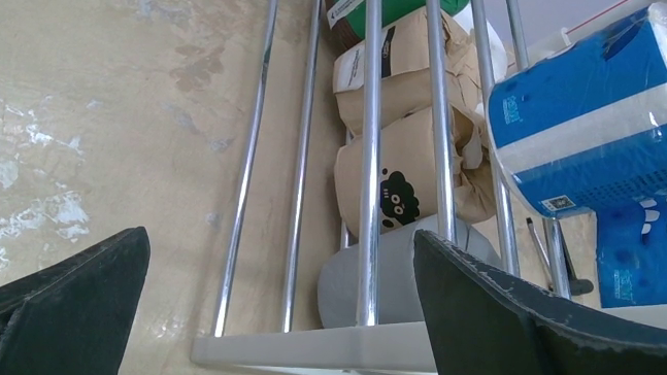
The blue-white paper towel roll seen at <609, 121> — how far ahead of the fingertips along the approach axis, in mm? 101
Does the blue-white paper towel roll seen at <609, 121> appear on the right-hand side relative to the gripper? yes
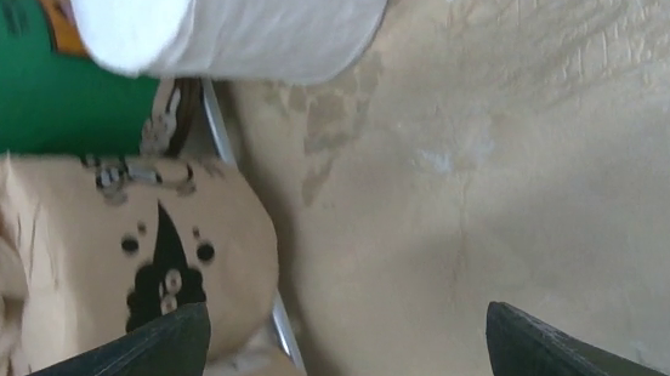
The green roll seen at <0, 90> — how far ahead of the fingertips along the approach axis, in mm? 111
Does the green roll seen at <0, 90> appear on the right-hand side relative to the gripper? no
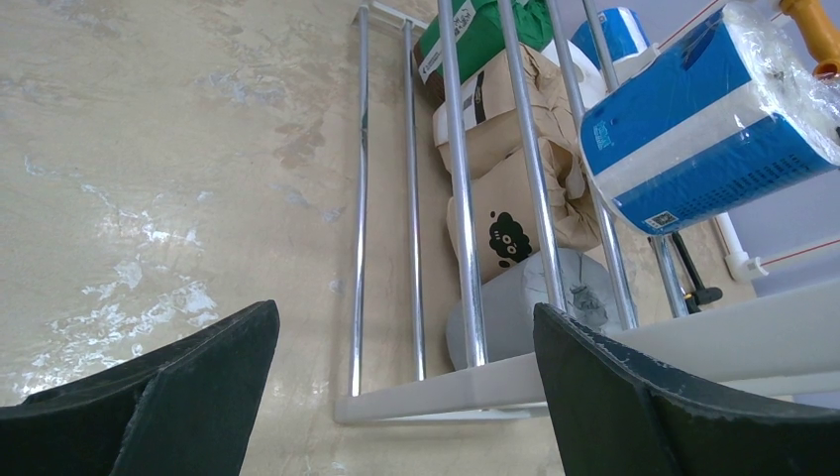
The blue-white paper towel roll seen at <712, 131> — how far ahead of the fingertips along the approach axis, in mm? 116
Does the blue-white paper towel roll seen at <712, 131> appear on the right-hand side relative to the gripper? yes
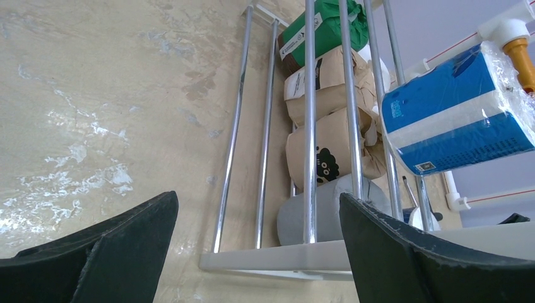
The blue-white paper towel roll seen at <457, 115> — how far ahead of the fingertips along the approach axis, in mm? 106
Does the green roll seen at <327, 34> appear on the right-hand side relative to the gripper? yes
